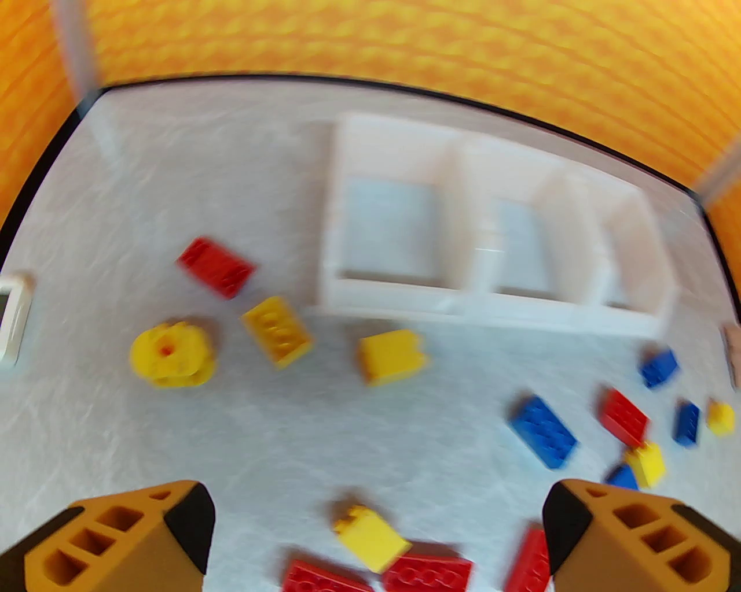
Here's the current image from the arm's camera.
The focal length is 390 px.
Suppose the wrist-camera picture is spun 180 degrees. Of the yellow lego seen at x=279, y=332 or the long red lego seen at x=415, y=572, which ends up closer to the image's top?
the long red lego

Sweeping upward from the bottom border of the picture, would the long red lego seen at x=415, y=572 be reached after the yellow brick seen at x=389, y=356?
no

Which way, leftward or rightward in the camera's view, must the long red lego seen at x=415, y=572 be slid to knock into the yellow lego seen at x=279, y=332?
leftward

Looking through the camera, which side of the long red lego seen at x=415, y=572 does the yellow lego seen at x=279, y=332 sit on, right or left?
left

